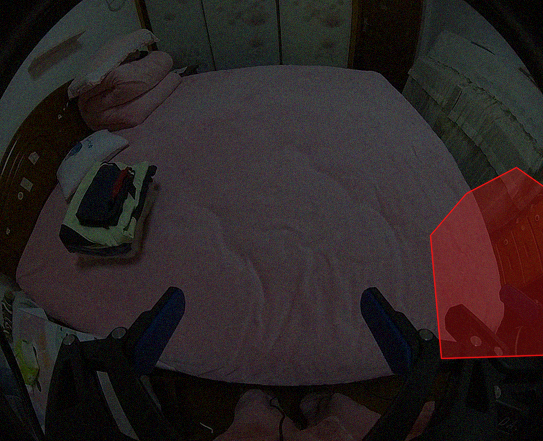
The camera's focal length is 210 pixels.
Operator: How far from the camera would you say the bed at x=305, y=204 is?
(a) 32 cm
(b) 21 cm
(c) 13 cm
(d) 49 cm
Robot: d
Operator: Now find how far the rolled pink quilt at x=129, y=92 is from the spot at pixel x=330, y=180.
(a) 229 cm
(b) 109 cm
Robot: b
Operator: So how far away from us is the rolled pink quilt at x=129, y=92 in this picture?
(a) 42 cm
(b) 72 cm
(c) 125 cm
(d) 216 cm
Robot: b
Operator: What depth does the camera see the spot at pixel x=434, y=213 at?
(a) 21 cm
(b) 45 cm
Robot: b
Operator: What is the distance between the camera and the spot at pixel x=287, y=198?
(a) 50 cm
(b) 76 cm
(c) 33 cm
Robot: a
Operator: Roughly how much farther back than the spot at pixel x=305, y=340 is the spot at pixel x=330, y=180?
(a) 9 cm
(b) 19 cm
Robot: b
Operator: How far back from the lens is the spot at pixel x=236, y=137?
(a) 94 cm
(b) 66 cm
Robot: b
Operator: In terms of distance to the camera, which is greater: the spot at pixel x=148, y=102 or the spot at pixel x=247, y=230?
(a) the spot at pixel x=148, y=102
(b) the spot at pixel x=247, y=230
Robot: a
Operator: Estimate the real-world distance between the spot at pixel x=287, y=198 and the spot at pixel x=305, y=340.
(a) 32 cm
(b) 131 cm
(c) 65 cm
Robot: a
